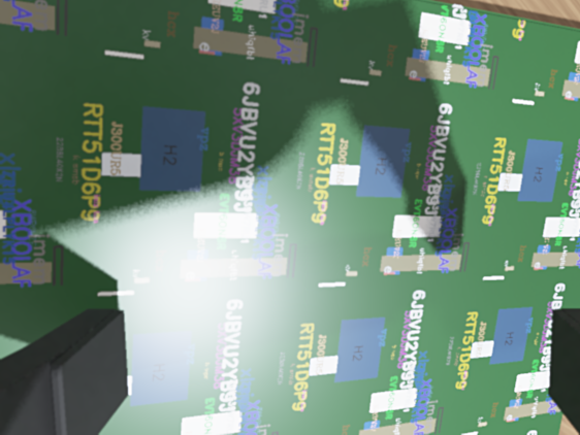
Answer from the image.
[request] In 3D, how far are the fingertips from the book (centimeters)?
[reply] 4.1 centimeters.
[request] In 3D, how far are the fingertips from pixel (267, 165) (centimeters)?
[reply] 4.7 centimeters.
[request] In 3D, how far are the fingertips from pixel (351, 74) (centimeters)?
[reply] 6.7 centimeters.
